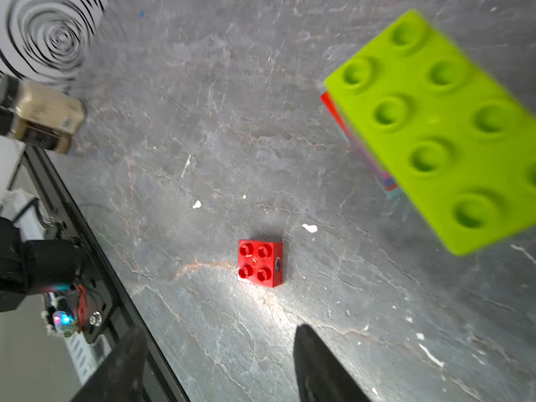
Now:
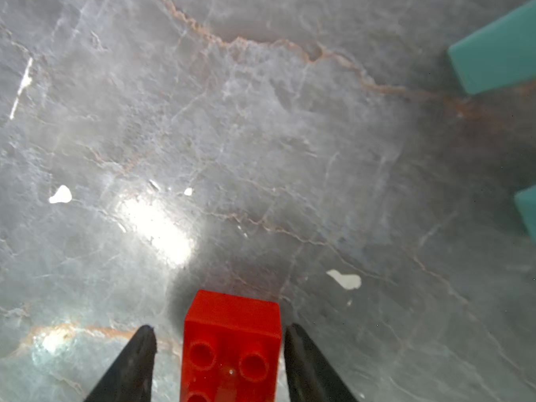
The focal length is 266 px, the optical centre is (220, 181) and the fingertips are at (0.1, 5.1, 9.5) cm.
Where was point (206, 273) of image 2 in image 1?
[251, 231]
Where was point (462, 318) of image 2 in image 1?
[365, 241]
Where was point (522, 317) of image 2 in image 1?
[394, 238]
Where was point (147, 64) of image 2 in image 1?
[229, 150]
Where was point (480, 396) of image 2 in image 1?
[383, 283]
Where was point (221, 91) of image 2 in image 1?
[255, 156]
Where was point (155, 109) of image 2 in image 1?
[232, 166]
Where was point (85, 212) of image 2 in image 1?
[205, 210]
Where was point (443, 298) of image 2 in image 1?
[355, 232]
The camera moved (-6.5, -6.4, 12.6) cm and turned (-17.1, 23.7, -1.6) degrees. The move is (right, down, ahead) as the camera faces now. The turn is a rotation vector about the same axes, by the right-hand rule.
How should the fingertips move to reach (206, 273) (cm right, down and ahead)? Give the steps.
Match in image 1: (251, 231)
Lens distortion: small
Without the rotation = (251, 231) rotated by (17.1, -23.7, 1.6) degrees = (138, 149)
Parallax in y = 149 - 273 = -124 px
Pixels from centre = 149 - 181 = -32 px
Depth = (focal length * move down - pixels from centre * move ahead) / parallax = (266 * (-6.4) - (-32) * 12.6) / (-124) = (-1702.4 - (-403.2)) / (-124) = -1299.2 / (-124) = 10.5 cm
Right of the camera ≈ -0.6 cm
Down from the camera ≈ 3.4 cm
From the fingertips = (right, down, depth) - fingertips = (-0.6, 3.4, 10.5) - (0.1, 5.1, 9.5) = (-0.7, -1.7, 1.0) cm
Would the fingertips close on that exact spot? no
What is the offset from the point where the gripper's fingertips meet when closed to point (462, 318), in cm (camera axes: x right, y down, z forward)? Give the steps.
Match in image 1: (365, 241)
Lens distortion: small
Without the rotation = (365, 241) rotated by (17.1, -23.7, 1.6) degrees = (240, 159)
Parallax in x = 240 - 462 = -222 px
Pixels from centre = 240 - 220 = 20 px
Depth = (focal length * move right - pixels from centre * move ahead) / parallax = (266 * (-6.5) - 20 * 12.6) / (-222) = (-1729 - 252) / (-222) = -1981 / (-222) = 8.9 cm
Right of the camera ≈ 8.1 cm
Down from the camera ≈ 4.3 cm
From the fingertips = (right, down, depth) - fingertips = (8.1, 4.3, 8.9) - (0.1, 5.1, 9.5) = (8.0, -0.8, -0.6) cm
Would the fingertips close on that exact spot? no
